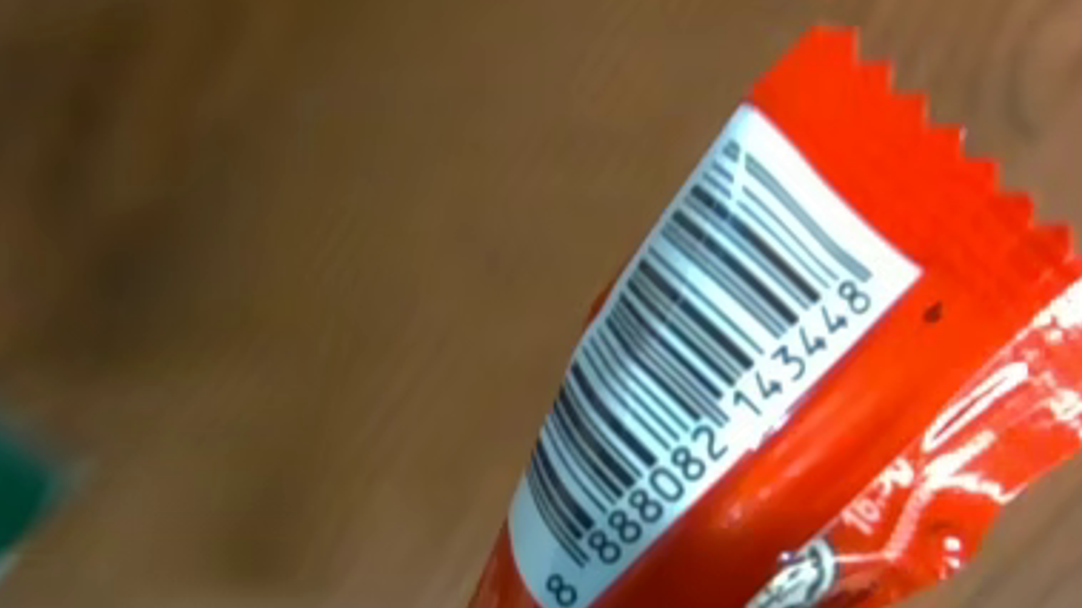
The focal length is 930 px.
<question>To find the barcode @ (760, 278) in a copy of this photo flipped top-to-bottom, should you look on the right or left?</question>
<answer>right</answer>
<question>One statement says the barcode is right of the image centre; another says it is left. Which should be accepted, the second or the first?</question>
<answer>the first</answer>
